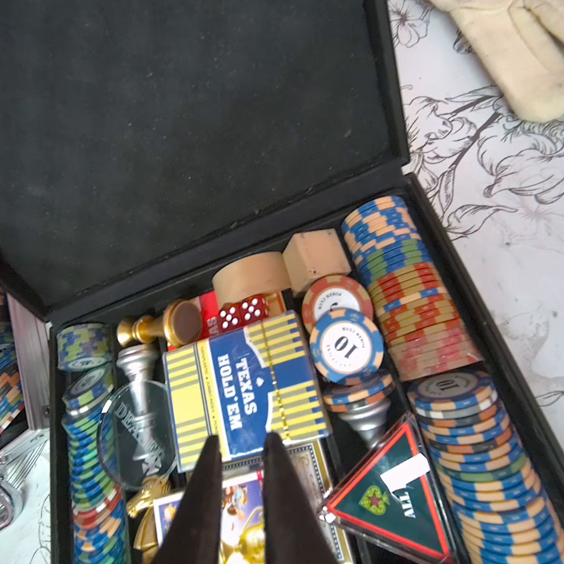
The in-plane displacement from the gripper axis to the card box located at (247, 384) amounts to 0.1 inches to the right and 2.3 inches down.
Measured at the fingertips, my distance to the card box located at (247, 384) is 4.0 inches.
